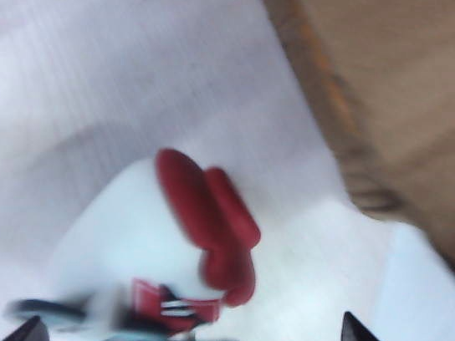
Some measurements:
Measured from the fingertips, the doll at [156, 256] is 2.8 centimeters away.
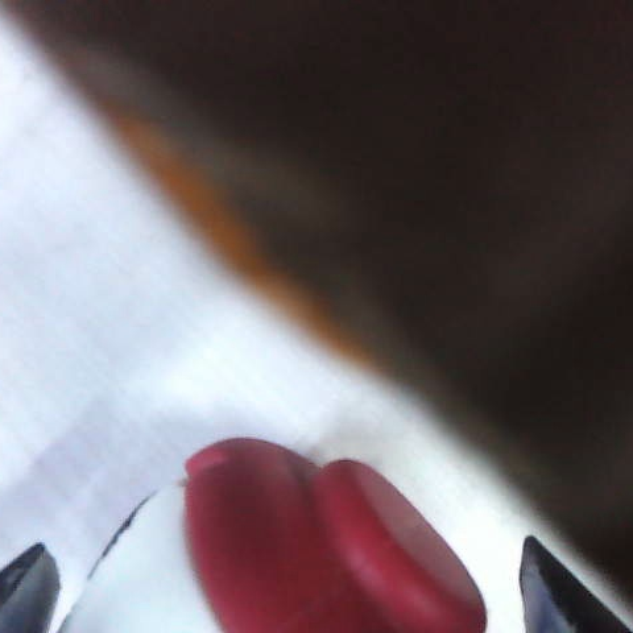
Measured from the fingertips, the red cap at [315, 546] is 0.7 centimeters away.
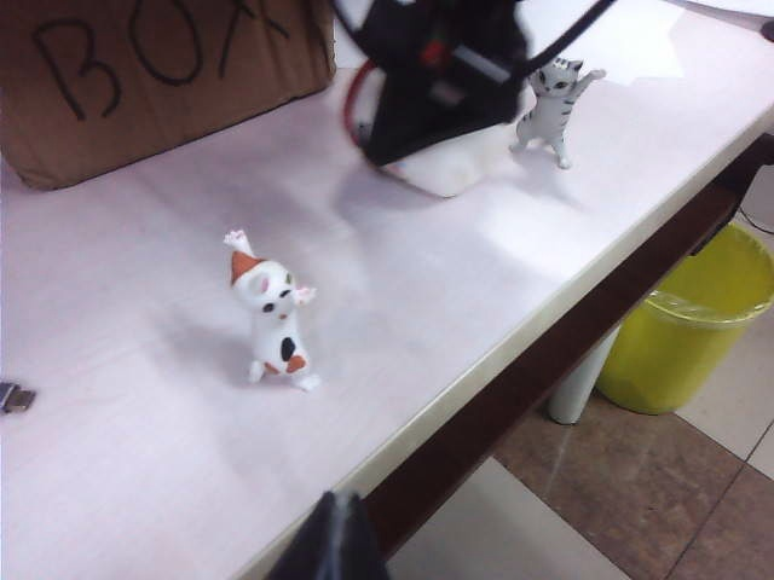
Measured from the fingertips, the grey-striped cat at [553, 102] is 23.7 centimeters away.
